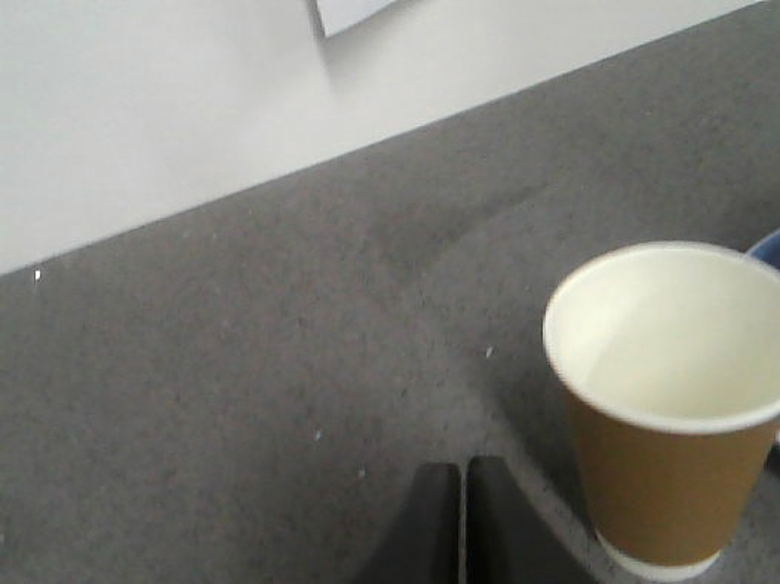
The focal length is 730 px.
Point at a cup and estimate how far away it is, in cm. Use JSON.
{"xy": [675, 402], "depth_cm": 29.4}
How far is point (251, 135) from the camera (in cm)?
55.9
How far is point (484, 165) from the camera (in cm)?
54.7
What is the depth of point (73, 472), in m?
0.389
